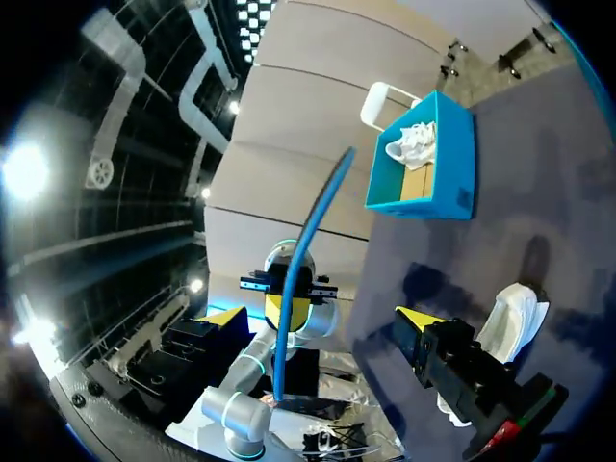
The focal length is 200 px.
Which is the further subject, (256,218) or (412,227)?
(256,218)

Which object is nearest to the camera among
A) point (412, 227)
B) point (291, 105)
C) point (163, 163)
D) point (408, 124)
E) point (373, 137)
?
point (408, 124)

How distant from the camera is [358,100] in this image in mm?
1578

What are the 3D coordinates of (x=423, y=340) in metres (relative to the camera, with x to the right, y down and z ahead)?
(0.045, 0.045, 0.073)

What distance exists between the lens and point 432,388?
336 mm

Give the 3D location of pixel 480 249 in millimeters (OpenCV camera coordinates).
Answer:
(344, 28, 340)

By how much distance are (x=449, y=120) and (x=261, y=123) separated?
5.580 feet

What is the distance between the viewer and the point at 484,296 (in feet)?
0.99

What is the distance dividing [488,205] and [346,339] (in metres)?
0.90

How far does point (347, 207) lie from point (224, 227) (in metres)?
1.10

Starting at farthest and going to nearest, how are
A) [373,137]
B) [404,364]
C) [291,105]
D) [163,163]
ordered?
[163,163]
[373,137]
[291,105]
[404,364]

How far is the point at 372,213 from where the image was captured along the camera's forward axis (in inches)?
71.03

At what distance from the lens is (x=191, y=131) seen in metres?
3.97

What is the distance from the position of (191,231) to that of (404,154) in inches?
251.41

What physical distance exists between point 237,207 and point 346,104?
4.440 ft

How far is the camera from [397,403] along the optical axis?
42.4 centimetres

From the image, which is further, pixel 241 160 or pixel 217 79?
pixel 217 79

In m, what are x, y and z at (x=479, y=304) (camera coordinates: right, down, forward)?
(0.325, 0.140, 0.307)

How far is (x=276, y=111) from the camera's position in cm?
156.3

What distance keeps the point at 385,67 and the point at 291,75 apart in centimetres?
90.4

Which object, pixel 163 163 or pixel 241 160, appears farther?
pixel 163 163

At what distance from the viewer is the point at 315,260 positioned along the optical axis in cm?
181.9

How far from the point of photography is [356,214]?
177.3 cm
